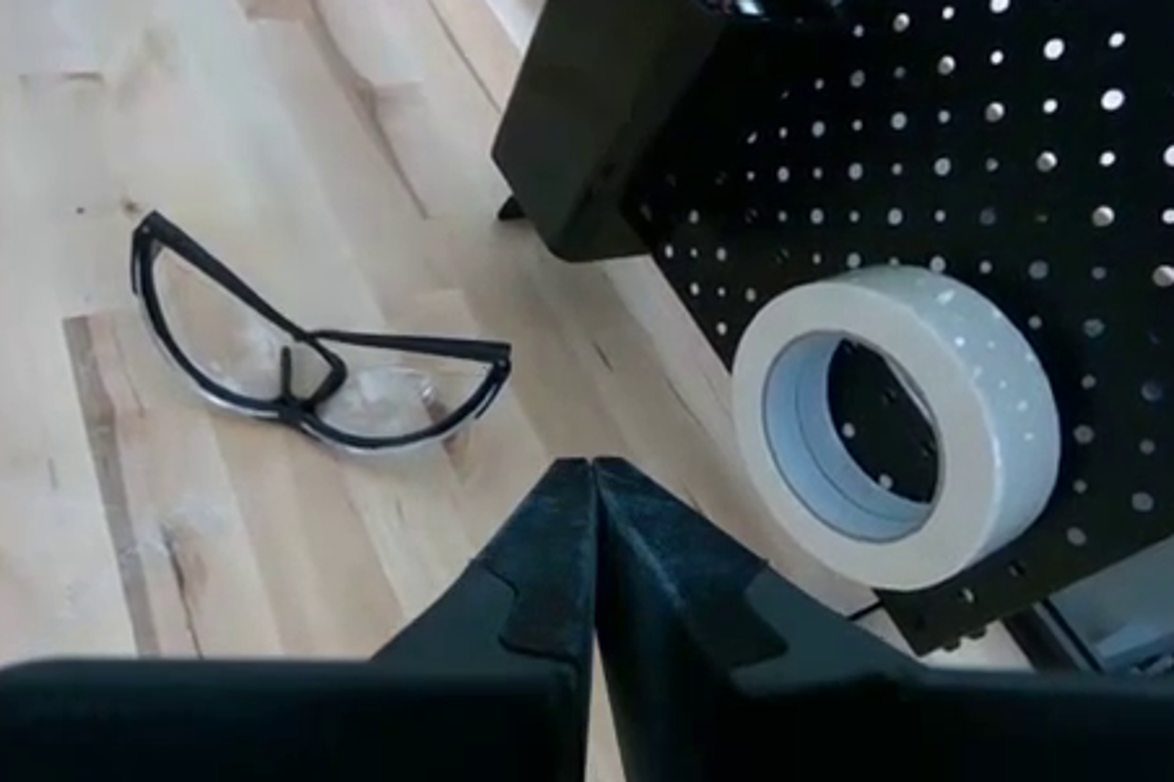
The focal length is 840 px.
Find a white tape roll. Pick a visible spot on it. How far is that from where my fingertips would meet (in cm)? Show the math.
Where the fingertips would meet: at (594, 483), depth ≈ 10.9 cm
White tape roll: at (889, 541), depth ≈ 30.2 cm
Ahead = object depth − fingertip depth = 30.2 − 10.9 = 19.3 cm
Right of the fingertips ≈ 12.5 cm
Down from the fingertips ≈ 5.4 cm
Straight-line distance = √(ahead² + right² + down²) = √(19.3² + 12.5² + 5.4²) = 23.6 cm
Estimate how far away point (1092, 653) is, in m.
0.374
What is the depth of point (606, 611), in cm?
8.8
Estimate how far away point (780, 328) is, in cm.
32.3
